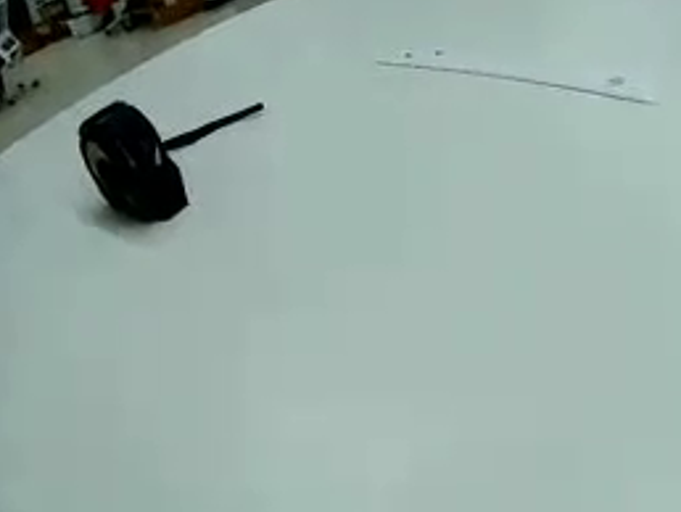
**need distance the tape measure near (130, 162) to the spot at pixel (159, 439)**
about 22.6 centimeters

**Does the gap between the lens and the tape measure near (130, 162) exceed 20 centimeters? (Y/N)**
Y

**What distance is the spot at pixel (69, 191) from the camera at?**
about 51.3 centimeters

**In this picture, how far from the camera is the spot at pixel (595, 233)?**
about 31.3 centimeters

